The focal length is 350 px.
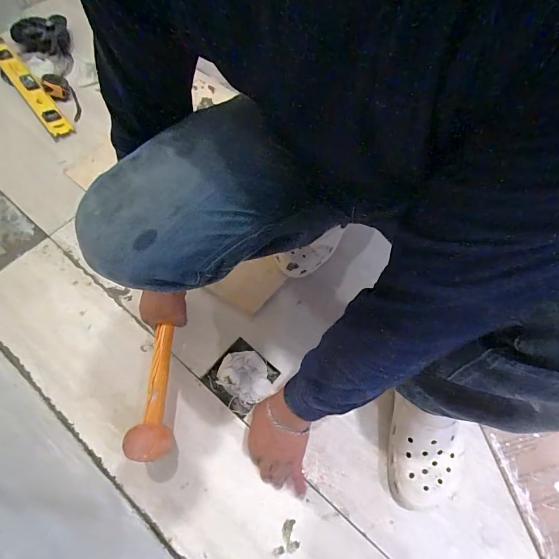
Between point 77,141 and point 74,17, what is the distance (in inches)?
20.68

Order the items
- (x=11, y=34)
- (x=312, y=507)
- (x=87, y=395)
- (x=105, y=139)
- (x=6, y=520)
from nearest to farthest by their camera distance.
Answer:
(x=6, y=520), (x=312, y=507), (x=87, y=395), (x=105, y=139), (x=11, y=34)

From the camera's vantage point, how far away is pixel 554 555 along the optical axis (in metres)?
0.514

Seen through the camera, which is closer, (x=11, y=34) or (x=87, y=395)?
(x=87, y=395)

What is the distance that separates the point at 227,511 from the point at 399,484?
0.881 ft

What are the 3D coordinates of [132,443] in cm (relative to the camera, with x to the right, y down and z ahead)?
(-20.6, 22.9, 48.8)

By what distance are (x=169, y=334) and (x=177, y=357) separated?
0.198 feet

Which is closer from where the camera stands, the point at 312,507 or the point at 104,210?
the point at 104,210

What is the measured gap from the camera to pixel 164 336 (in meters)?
0.589

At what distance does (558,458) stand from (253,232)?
630 millimetres

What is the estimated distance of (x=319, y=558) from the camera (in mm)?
516

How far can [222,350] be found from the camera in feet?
2.125

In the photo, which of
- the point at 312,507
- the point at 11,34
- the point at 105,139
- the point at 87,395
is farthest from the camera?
the point at 11,34

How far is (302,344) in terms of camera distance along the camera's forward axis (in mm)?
665

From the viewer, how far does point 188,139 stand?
35.4 cm

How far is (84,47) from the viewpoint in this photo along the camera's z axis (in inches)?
40.11

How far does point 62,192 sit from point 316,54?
746 millimetres

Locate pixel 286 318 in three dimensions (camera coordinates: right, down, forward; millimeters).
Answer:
(14, 76, 677)

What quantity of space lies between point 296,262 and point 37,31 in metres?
1.010

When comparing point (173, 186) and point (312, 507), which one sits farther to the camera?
point (312, 507)

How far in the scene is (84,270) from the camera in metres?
0.706

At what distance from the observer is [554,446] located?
576mm

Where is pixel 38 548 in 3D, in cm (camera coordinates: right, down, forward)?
(-22.1, 24.7, 32.0)
